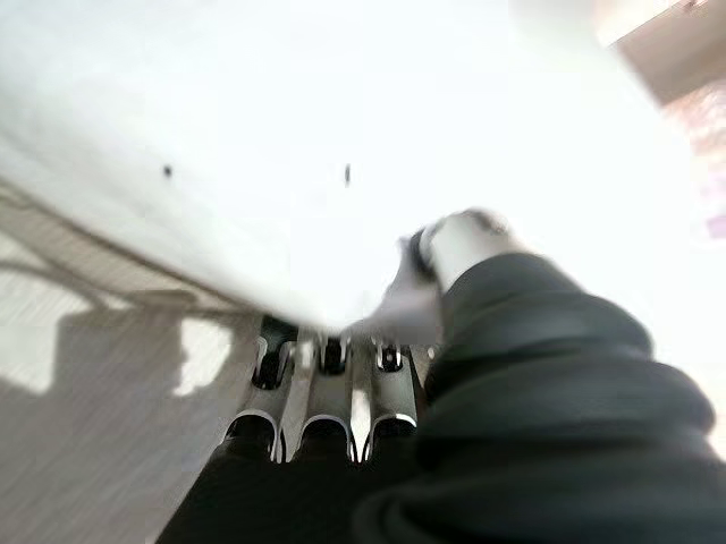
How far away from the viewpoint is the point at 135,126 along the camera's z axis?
0.11 m

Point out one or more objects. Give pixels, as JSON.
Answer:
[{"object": "white cloth", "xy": [285, 149]}]
